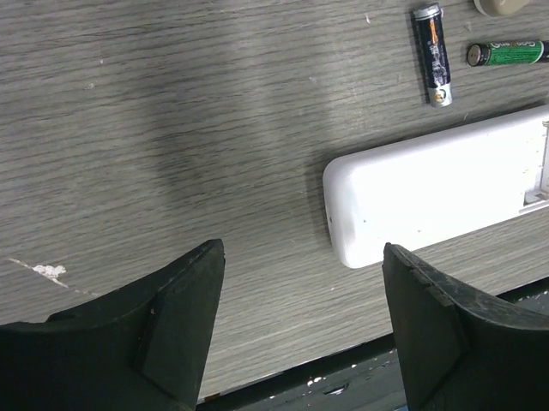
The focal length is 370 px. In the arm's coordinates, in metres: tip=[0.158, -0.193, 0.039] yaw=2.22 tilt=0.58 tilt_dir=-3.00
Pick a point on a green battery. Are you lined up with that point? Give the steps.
Green battery: pixel (529, 51)
Going straight down, the gripper lands at: (283, 224)
Error right in the picture ≈ 0.112 m
Error up in the picture ≈ 0.077 m
Picture right, in the arm's axes = (cos(yaw), sin(yaw)) = (cos(2.22), sin(2.22)) = (-0.605, 0.797)
Picture up, in the arm's axes = (-sin(yaw), cos(yaw)) = (-0.797, -0.605)
Move = error right · picture right + error up · picture up = 0.112 · (-0.605, 0.797) + 0.077 · (-0.797, -0.605) = (-0.129, 0.043) m
New position = tip + move = (0.158, -0.193) + (-0.129, 0.043) = (0.029, -0.150) m
Length of the move = √((-0.129)² + 0.043²) = 0.136 m
Lined up (within 0.02 m)? 0.136 ≥ 0.02, so no
